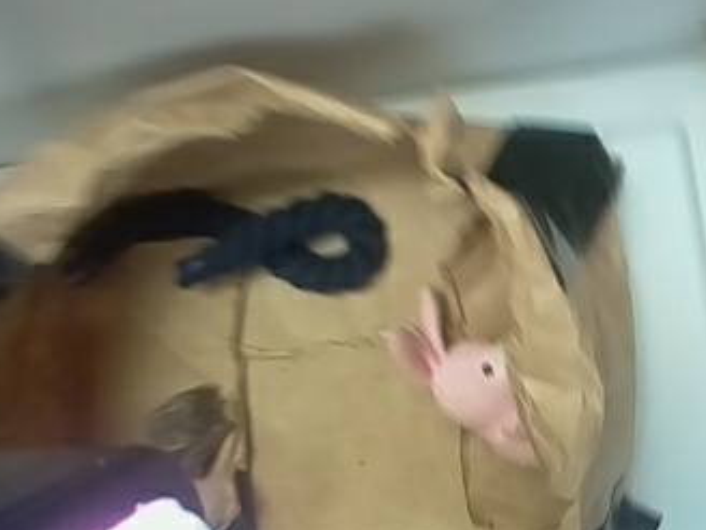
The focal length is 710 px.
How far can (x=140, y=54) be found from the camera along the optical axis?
0.810ft

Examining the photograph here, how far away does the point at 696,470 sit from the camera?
0.289 meters

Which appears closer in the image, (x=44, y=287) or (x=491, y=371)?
(x=491, y=371)

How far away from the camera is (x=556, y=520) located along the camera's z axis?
301 mm

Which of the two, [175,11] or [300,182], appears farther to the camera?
[300,182]

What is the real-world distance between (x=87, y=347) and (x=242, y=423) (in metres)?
0.085

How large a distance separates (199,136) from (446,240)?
0.395 feet

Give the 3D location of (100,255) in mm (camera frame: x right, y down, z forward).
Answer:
(-114, -4, 333)

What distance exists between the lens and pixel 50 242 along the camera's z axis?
9.84 inches

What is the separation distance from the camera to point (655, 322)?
0.293 m

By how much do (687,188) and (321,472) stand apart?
8.11 inches

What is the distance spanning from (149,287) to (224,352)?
0.154 ft

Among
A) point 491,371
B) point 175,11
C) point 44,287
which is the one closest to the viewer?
point 175,11

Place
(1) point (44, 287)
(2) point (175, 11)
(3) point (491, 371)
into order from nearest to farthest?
(2) point (175, 11) < (3) point (491, 371) < (1) point (44, 287)

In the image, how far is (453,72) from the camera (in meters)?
0.287

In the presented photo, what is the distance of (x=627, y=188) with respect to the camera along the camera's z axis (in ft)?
0.967

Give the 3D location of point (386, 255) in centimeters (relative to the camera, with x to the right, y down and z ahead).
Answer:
(1.4, -0.4, 31.9)

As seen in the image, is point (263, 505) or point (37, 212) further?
point (263, 505)

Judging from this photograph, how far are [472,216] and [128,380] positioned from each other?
0.178 m

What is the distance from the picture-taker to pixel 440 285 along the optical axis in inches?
12.39

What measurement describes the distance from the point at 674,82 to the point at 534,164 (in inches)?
3.09

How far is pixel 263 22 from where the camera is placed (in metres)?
0.230

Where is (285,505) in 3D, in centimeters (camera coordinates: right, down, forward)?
(-3.1, 10.9, 33.2)
